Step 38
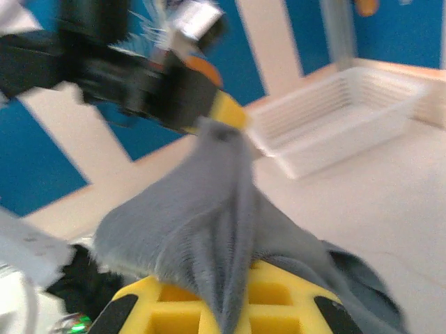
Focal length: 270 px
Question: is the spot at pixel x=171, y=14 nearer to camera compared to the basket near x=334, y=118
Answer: Yes

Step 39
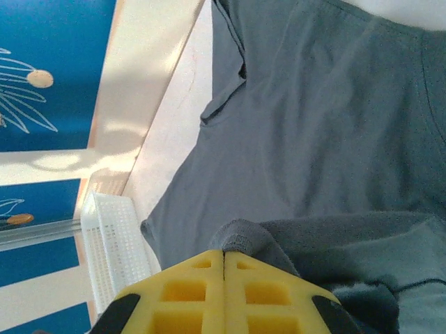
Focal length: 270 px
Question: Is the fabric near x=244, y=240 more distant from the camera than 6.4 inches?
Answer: No

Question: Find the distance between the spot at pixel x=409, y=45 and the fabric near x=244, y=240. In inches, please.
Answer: Just about 8.4 inches.

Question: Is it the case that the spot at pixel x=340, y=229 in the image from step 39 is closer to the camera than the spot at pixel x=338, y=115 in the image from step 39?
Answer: Yes

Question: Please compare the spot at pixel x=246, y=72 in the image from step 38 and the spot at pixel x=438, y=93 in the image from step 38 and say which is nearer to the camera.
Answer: The spot at pixel x=438, y=93 in the image from step 38 sits closer.

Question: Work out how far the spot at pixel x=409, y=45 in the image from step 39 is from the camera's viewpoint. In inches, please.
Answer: Around 8.3 inches.

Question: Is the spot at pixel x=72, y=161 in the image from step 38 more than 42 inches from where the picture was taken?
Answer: No

